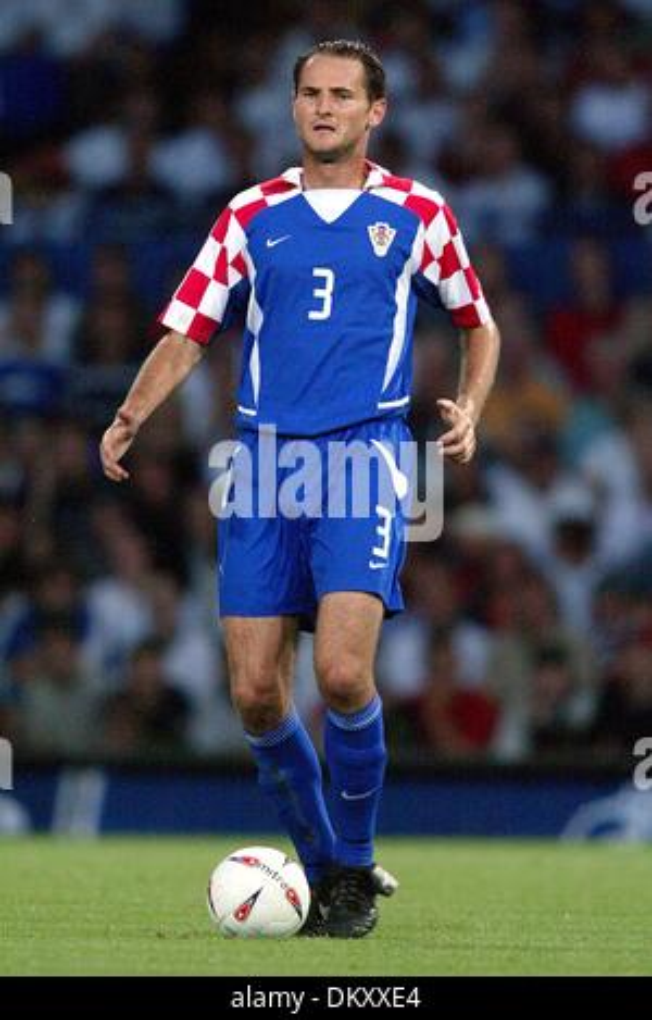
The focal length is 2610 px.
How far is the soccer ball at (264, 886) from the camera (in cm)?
711.3
